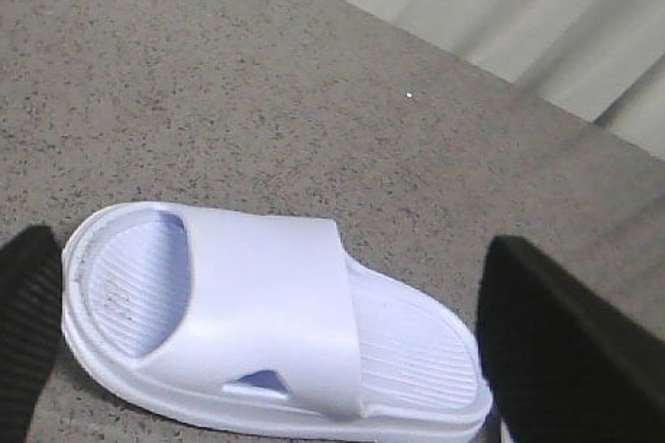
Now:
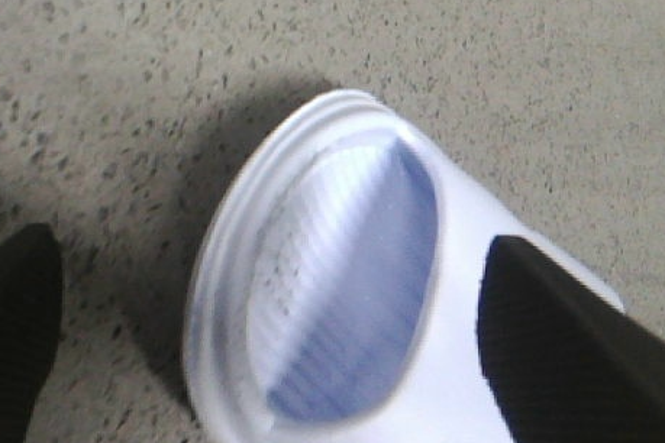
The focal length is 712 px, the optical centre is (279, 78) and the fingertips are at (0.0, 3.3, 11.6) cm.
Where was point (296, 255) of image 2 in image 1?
[121, 290]
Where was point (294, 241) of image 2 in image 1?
[115, 283]
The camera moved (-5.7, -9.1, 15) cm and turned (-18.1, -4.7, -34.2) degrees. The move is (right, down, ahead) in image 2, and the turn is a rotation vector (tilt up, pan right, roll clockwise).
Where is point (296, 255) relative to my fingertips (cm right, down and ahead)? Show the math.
Same point in image 1: (121, 290)
Lens distortion: small
With the camera's turn undone = (121, 290) rotated by (18.1, 4.7, 34.2) degrees = (158, -33)
Disparity in y = -33 - 255 = -288 px
Pixels from centre = -33 - 78 = -111 px
Depth = (focal length * move down - pixels from centre * move ahead) / disparity = (712 * (-9.1) - (-111) * 15) / (-288) = (-6479.2 - (-1665)) / (-288) = -4814.2 / (-288) = 16.7 cm
Right of the camera = (x - centre x) * depth / focal length = (296 - 279) * 16.7 / 712 = 0.4 cm
Down from the camera = (y - centre y) * depth / focal length = (255 - 78) * 16.7 / 712 = 4.2 cm
From the fingertips = (right, down, depth) - fingertips = (0.4, 4.2, 16.7) - (0.0, 3.3, 11.6) = (0.4, 0.9, 5.1) cm
Would closing now pinch that exact spot? no
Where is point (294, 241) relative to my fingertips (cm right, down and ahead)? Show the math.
Same point in image 1: (115, 283)
Lens distortion: small
With the camera's turn undone = (115, 283) rotated by (18.1, 4.7, 34.2) degrees = (156, -41)
Disparity in y = -41 - 241 = -282 px
Pixels from centre = -41 - 78 = -119 px
Depth = (focal length * move down - pixels from centre * move ahead) / disparity = (712 * (-9.1) - (-119) * 15) / (-282) = (-6479.2 - (-1785)) / (-282) = -4694.2 / (-282) = 16.6 cm
Right of the camera = (x - centre x) * depth / focal length = (294 - 279) * 16.6 / 712 = 0.3 cm
Down from the camera = (y - centre y) * depth / focal length = (241 - 78) * 16.6 / 712 = 3.8 cm
From the fingertips = (right, down, depth) - fingertips = (0.3, 3.8, 16.6) - (0.0, 3.3, 11.6) = (0.3, 0.5, 5.0) cm
Would closing now pinch that exact spot? no
